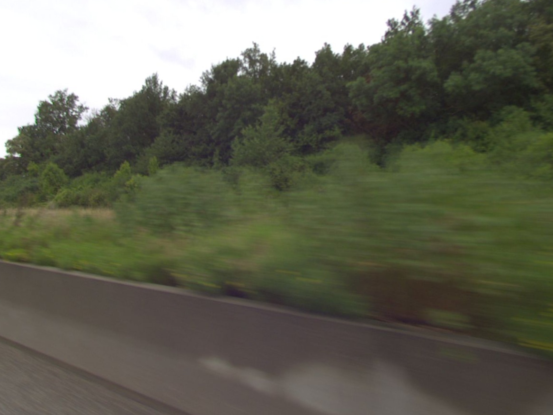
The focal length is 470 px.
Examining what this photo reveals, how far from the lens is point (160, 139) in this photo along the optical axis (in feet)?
185

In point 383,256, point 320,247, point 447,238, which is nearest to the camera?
point 447,238

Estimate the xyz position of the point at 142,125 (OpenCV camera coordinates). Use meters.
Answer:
(-18.83, -11.18, 64.30)

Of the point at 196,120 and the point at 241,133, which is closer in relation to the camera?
the point at 241,133

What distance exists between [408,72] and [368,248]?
48.2 inches

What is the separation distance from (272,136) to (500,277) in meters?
40.8

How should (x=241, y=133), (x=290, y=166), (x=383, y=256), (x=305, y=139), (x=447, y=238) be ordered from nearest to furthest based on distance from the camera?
(x=447, y=238)
(x=383, y=256)
(x=290, y=166)
(x=305, y=139)
(x=241, y=133)

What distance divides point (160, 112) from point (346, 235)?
2671 inches

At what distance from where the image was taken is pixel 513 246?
2277mm

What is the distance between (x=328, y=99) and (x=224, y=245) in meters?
43.8

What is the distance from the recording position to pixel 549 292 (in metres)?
2.30

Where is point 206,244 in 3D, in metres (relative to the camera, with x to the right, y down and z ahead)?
(-0.81, 0.41, 5.36)

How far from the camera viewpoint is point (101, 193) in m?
50.3

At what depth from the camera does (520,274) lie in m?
2.23

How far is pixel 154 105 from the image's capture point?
6583 centimetres

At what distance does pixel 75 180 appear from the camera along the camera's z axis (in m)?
63.4

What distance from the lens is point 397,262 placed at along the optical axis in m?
2.86

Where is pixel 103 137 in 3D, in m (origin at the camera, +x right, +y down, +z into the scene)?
(-26.11, -10.21, 68.44)

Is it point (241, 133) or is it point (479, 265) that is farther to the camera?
point (241, 133)

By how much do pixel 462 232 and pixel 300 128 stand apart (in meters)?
53.3

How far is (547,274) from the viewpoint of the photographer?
2261 mm

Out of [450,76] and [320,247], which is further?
[320,247]

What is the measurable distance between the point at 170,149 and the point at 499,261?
54954 millimetres
